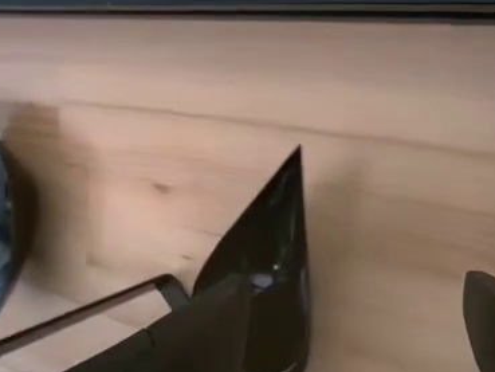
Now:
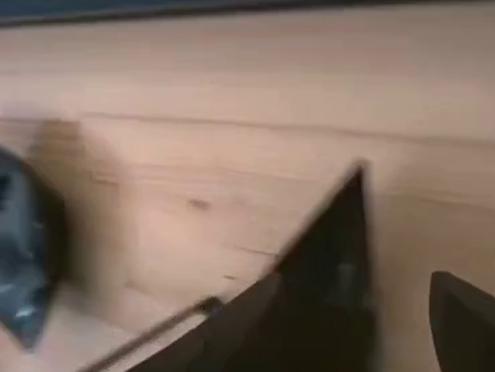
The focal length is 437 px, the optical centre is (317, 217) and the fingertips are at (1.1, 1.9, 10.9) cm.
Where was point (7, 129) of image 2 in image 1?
out of view
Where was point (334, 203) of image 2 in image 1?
[269, 185]
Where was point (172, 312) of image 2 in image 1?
[126, 287]
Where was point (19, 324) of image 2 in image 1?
out of view
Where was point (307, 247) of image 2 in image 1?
[246, 226]
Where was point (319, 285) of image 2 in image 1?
[259, 257]
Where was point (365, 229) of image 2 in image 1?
[303, 214]
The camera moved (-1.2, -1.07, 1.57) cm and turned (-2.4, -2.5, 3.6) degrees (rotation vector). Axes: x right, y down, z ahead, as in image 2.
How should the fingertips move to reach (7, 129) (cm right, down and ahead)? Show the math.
In image 1: out of view, so can't triangulate
Depth ≈ 21.1 cm
Right of the camera ≈ -15.2 cm
Down from the camera ≈ -4.3 cm
Offset = (right, down, depth) - fingertips = (-15.2, -4.3, 21.1) - (1.1, 1.9, 10.9) = (-16.3, -6.2, 10.2) cm
Would closing now pinch that exact spot? no
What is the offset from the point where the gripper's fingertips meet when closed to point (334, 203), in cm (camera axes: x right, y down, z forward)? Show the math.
In image 1: (269, 185)
Lens distortion: small
Without the rotation = (269, 185) rotated by (2.4, 2.5, -3.6) degrees = (286, 169)
Disparity in x = 286 - 334 = -48 px
Pixels from centre = 286 - 317 = -31 px
Depth = (focal length · move right - pixels from centre · move ahead) / disparity = (437 · (-1.2) - (-31) · 1.57) / (-48) = (-524.4 - (-48.67)) / (-48) = -475.73 / (-48) = 9.9 cm
Right of the camera = (x - centre x) · depth / focal length = (334 - 317) · 9.9 / 437 = 0.4 cm
Down from the camera = (y - centre y) · depth / focal length = (203 - 217) · 9.9 / 437 = -0.3 cm
Offset = (right, down, depth) - fingertips = (0.4, -0.3, 9.9) - (1.1, 1.9, 10.9) = (-0.7, -2.2, -1.0) cm
Would closing now pinch that exact spot? no
